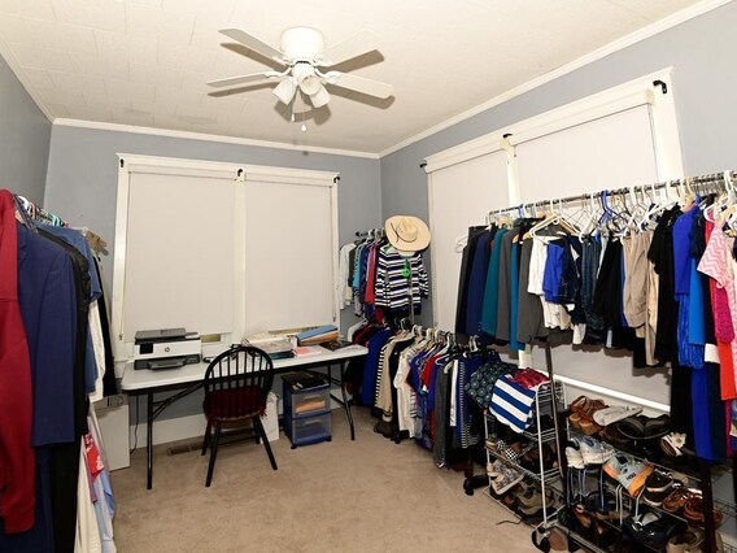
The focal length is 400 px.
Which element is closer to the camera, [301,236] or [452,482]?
[452,482]

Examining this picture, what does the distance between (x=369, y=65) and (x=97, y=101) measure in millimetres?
2030

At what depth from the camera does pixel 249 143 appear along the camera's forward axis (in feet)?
12.9

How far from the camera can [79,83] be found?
272cm

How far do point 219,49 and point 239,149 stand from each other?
5.39ft

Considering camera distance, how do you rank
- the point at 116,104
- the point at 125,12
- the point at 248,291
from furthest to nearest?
the point at 248,291 > the point at 116,104 > the point at 125,12

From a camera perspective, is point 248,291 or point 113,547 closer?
point 113,547

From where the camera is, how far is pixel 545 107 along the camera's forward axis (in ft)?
8.64

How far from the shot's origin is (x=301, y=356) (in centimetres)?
329

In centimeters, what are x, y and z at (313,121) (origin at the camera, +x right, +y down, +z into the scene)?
(-46, -132, 344)

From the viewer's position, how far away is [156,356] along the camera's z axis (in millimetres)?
3052

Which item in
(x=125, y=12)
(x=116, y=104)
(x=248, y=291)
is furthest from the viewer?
(x=248, y=291)

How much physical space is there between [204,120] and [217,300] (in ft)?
5.10

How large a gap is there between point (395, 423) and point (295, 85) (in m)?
2.59

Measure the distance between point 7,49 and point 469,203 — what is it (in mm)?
3024

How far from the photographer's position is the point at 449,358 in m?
2.79

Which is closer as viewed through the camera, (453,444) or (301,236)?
(453,444)

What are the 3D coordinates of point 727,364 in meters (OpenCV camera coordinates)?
(1.30, 0.32, 1.40)

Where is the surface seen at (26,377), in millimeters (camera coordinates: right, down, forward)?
(-1212, 358, 1480)

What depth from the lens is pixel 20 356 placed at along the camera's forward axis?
147 cm

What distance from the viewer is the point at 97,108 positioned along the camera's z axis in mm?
3114

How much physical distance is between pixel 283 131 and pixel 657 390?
3.41 metres

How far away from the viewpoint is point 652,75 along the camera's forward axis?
2079 mm
